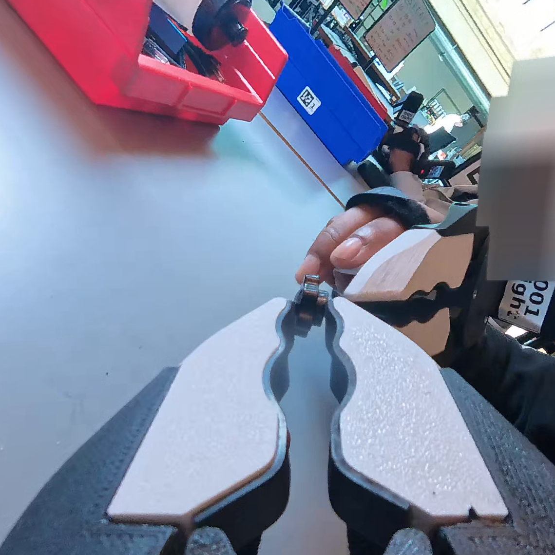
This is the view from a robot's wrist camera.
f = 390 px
(1) The small black knob screw at (311, 309) from point (371, 96), distance in centimetres?
Solution: 138.0 cm
(2) Point (161, 36) from point (418, 19), distance in centimetres?
Solution: 235.3 cm
(3) Point (408, 44) from point (97, 235), distance in centimetres?
Solution: 254.9 cm
(4) Point (197, 525) from point (186, 200), distance in centimetres?
Solution: 29.7 cm
(5) When you look at this picture and think about how far things are from the camera, which would you say is nearer, point (161, 36) or the small black knob screw at (311, 309)?
Solution: The small black knob screw at (311, 309)
(6) Work out how far point (197, 525) is from the camera's viewpoint. Use centimetres.
Solution: 5.9 cm
(7) Is point (371, 96) nearer to the point the photo was taken from than point (418, 19)?
Solution: Yes
(8) What is the distance between the camera and point (186, 200) in centimetres?
Solution: 33.4 cm
